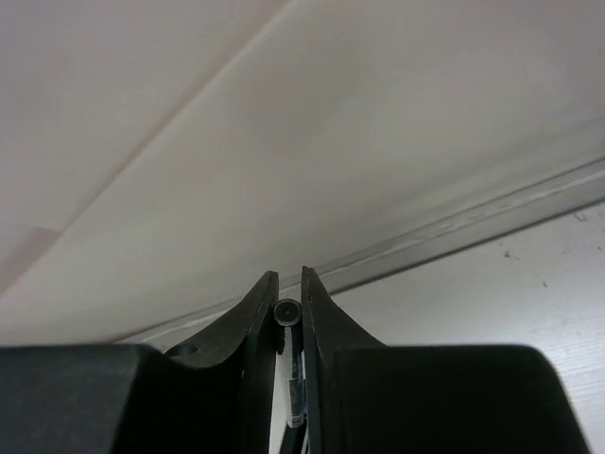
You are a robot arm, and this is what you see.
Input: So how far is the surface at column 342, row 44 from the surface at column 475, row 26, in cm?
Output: approx. 8.4 cm
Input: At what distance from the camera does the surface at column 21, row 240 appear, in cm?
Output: approx. 34.3 cm
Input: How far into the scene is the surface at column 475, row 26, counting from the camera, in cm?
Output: approx. 22.9 cm
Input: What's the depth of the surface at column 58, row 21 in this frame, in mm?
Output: approx. 189 mm
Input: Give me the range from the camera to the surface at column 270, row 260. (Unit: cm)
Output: approx. 46.4 cm
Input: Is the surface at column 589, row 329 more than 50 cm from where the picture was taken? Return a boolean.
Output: false
